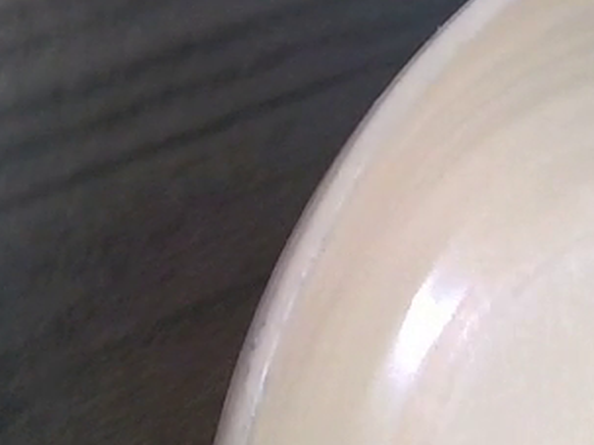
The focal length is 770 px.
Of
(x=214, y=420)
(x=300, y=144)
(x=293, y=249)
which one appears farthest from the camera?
(x=300, y=144)

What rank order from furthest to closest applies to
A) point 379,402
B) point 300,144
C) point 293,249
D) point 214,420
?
1. point 300,144
2. point 214,420
3. point 379,402
4. point 293,249

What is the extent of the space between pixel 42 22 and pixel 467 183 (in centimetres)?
11.5

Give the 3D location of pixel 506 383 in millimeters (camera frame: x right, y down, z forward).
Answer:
(34, 26, 128)

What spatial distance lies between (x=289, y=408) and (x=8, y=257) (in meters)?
0.09

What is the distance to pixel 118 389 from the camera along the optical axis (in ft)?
0.55

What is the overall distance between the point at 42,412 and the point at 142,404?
0.02 metres

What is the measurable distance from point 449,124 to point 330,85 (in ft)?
0.33

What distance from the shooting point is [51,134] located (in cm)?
17.8

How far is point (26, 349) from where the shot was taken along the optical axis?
162 mm

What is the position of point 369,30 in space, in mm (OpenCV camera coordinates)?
(19, -53, 222)

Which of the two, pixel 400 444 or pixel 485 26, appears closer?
pixel 485 26

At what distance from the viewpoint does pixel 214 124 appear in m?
0.20

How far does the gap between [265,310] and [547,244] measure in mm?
66

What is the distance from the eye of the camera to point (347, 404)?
4.50 inches

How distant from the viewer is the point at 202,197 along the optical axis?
18.9 centimetres

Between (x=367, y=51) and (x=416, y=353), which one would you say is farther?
(x=367, y=51)

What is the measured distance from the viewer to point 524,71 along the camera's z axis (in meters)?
0.12

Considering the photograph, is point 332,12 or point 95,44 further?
point 332,12

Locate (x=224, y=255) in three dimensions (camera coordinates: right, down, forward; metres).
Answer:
(-0.018, 0.008, 0.187)

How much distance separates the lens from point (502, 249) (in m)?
0.13

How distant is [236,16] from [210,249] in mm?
64

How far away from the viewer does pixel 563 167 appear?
13.1 centimetres
